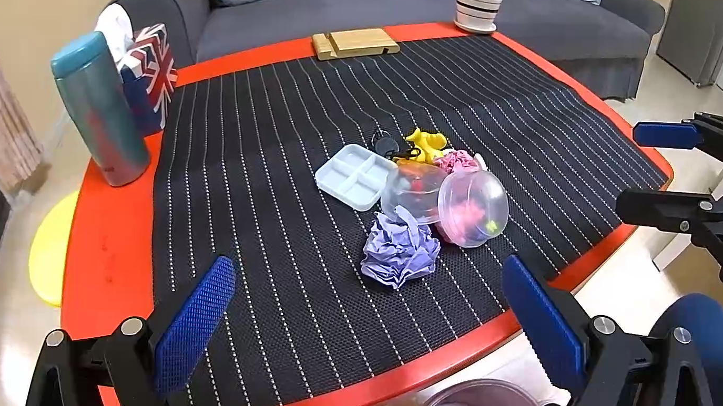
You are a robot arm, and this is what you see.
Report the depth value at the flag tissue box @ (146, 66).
I'd estimate 30.2 cm.
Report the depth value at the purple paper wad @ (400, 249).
I'd estimate 20.6 cm.
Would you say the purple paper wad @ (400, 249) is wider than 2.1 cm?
Yes
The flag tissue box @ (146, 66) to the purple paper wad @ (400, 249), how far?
Roughly 34.3 cm in a straight line.
